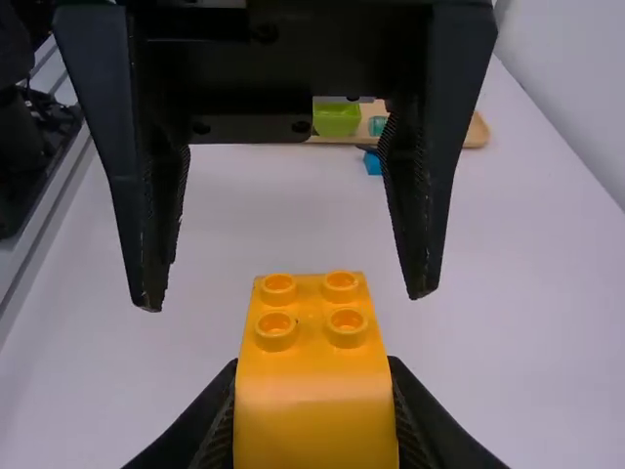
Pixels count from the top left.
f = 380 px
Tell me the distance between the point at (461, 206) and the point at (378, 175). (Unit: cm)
The Euclidean distance from the point at (461, 206) to the point at (378, 175) measures 10.7 cm.
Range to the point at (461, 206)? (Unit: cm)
The camera is separated from the point at (461, 206) by 45.6 cm.
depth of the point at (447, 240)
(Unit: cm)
From the lens, the point at (447, 240) is about 41.9 cm away.
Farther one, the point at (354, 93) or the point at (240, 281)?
When the point at (354, 93) and the point at (240, 281) are compared by camera distance, the farther is the point at (240, 281).
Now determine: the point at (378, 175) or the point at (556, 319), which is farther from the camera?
Between the point at (378, 175) and the point at (556, 319), the one lying at greater depth is the point at (378, 175).
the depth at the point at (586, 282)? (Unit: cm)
The image puts the point at (586, 282) at a depth of 39.7 cm.
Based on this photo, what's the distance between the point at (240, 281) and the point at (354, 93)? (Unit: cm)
Between the point at (240, 281) and the point at (354, 93), the distance is 25.9 cm.
